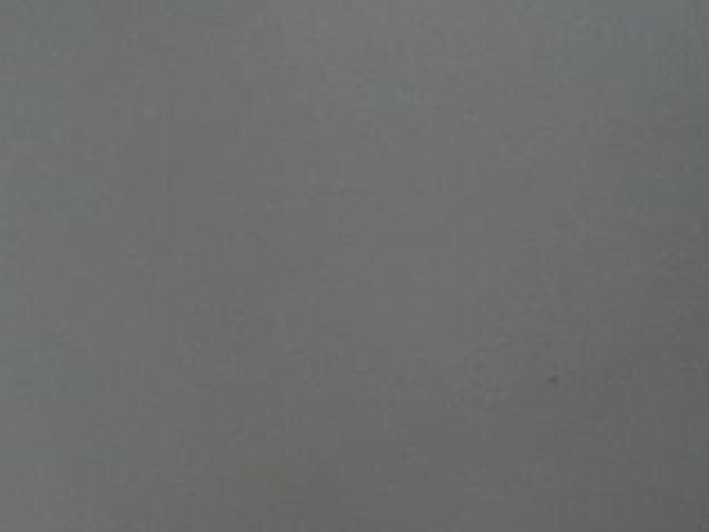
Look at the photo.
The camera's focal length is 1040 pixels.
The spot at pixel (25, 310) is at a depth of 42.7 centimetres.
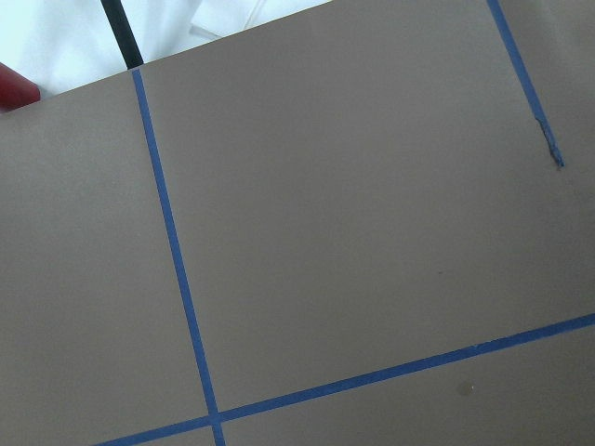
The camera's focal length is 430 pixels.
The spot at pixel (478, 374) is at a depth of 41.5 centimetres.
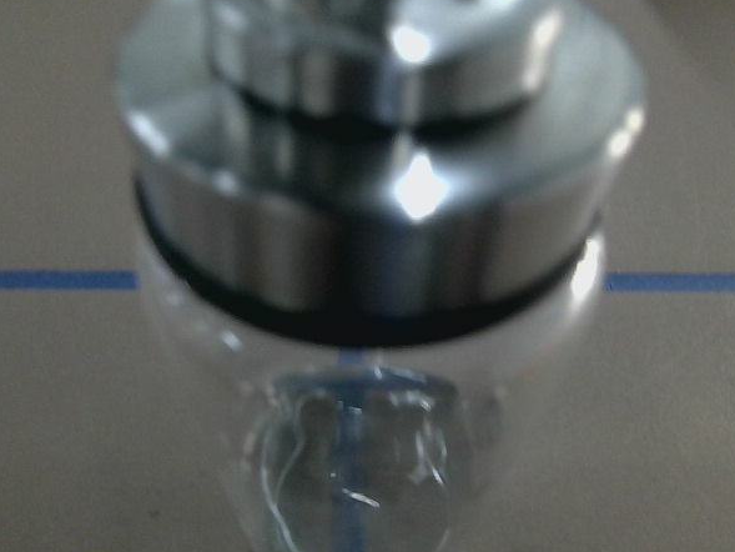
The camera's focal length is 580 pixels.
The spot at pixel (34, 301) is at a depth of 23.6 centimetres.
